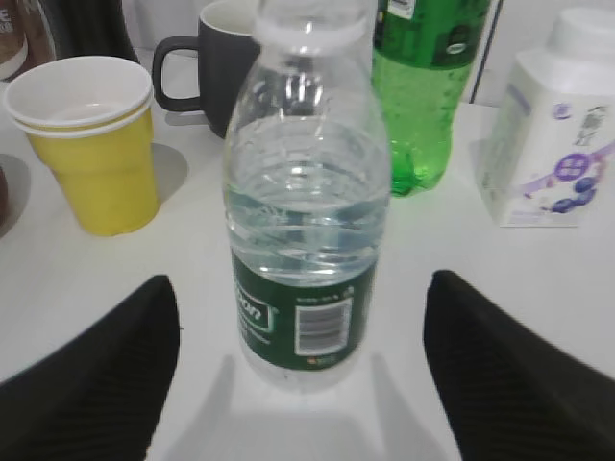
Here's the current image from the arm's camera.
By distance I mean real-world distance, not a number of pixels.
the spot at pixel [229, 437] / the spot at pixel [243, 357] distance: 35 mm
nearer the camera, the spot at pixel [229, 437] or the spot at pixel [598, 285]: The spot at pixel [229, 437]
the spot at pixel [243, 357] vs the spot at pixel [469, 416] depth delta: 117 mm
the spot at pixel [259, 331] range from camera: 171 mm
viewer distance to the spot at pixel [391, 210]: 287 mm
